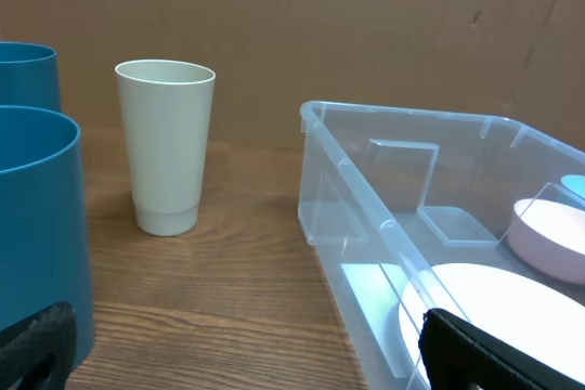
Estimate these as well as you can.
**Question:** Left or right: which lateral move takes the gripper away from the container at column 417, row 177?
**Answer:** Left.

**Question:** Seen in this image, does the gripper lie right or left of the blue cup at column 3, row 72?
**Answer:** Right.

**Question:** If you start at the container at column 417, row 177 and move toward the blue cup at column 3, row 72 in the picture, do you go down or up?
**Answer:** Up.

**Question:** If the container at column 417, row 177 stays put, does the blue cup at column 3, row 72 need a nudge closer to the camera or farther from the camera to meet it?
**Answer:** Farther.

